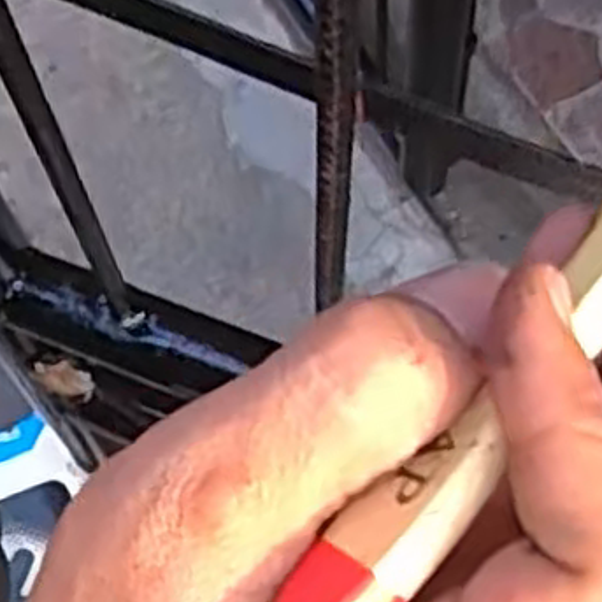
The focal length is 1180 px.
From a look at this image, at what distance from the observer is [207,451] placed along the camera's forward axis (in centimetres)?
15.7

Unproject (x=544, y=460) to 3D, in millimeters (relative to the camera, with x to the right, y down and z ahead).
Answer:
(31, 20, 146)

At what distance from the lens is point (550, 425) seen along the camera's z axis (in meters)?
0.147

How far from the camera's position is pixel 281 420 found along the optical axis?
155mm

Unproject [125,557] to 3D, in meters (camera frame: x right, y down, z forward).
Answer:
(-0.024, 0.036, 0.162)

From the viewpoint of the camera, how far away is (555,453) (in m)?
0.145

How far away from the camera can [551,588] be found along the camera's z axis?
14.0 cm

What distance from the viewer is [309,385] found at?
154 millimetres

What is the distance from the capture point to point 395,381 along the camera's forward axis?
0.503 ft

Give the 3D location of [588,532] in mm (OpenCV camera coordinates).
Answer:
(35, 28, 141)

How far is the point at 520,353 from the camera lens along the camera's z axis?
0.151 meters

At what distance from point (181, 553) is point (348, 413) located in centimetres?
3.0

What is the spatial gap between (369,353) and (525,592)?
0.119ft

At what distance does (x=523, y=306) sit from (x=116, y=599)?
0.069m

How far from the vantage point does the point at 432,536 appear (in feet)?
0.504
